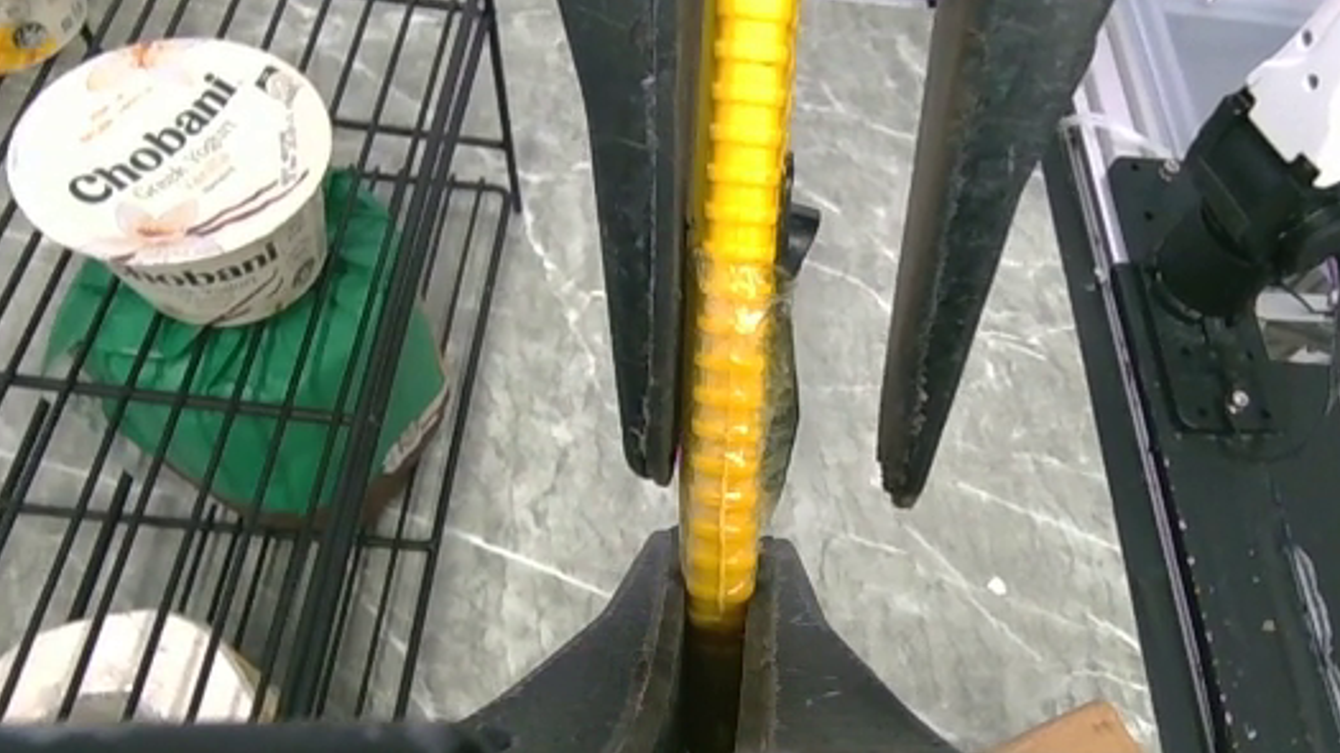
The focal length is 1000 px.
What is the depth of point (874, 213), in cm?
60.6
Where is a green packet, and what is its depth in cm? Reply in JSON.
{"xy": [261, 348], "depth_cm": 36.4}
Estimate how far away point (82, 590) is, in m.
0.426
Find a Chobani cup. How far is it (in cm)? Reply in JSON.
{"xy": [172, 156], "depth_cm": 32.2}
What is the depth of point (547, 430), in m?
0.508
